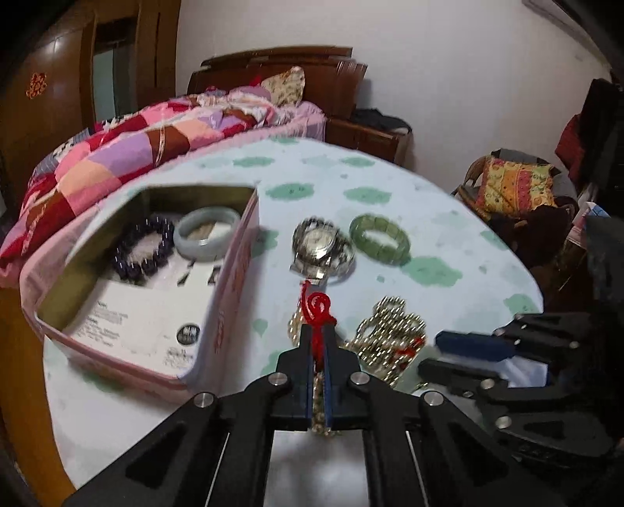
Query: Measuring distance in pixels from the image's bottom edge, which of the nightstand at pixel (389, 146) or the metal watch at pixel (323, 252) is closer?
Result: the metal watch
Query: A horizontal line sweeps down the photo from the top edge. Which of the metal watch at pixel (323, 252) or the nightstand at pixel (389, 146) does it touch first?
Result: the nightstand
